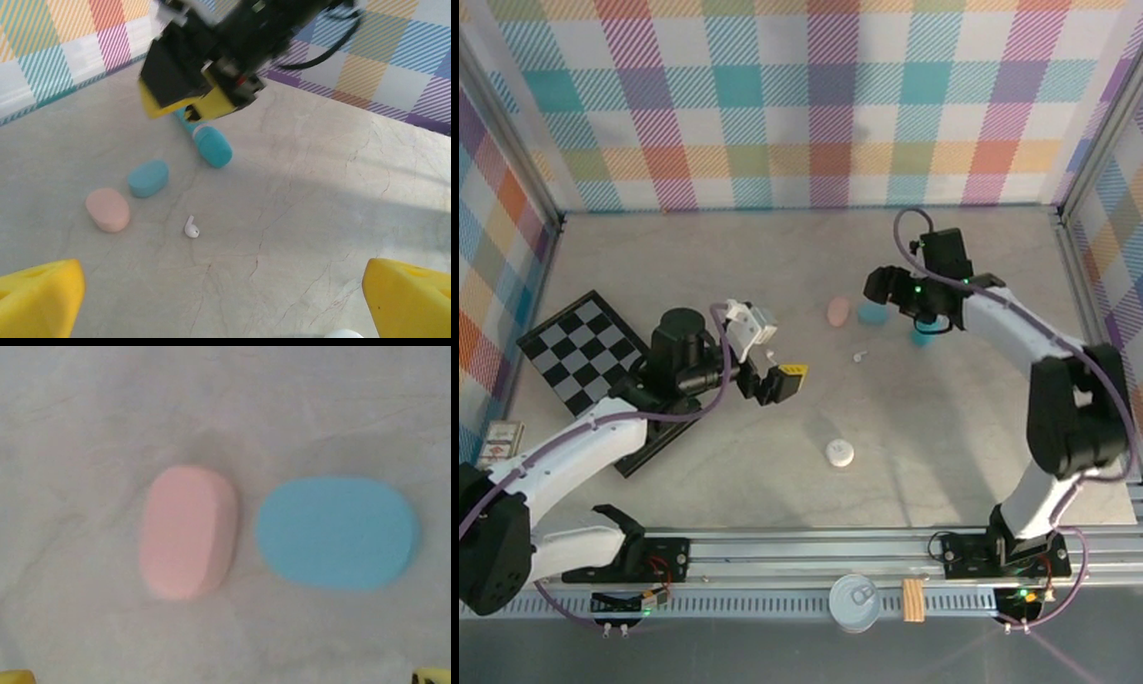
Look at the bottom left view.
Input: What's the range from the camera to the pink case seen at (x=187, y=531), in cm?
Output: Roughly 21.4 centimetres
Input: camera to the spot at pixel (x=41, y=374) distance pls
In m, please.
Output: Roughly 0.309 metres
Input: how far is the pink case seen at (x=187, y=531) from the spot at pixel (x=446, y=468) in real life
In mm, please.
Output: Roughly 105 millimetres
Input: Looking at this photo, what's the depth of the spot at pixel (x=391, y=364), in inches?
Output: Roughly 7.7 inches
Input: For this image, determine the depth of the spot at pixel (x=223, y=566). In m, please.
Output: Roughly 0.220 metres
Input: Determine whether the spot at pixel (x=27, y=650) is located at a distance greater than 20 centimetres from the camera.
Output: Yes
